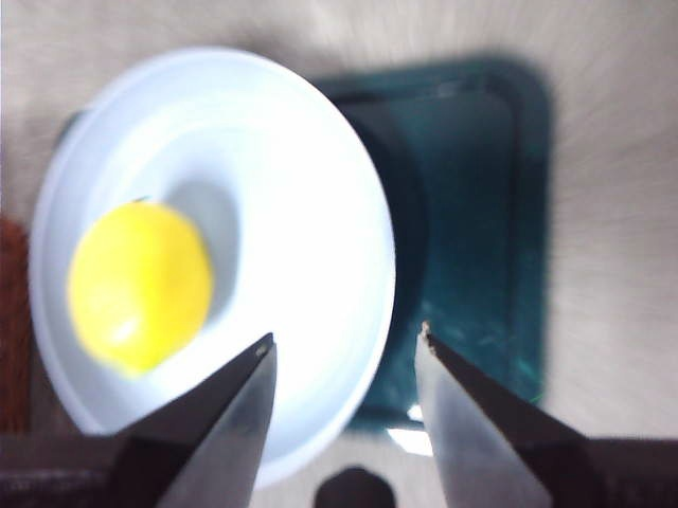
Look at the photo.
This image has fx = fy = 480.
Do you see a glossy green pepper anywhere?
no

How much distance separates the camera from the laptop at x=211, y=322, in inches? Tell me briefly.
I can't find the laptop in this picture.

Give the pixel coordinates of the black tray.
x=477, y=212

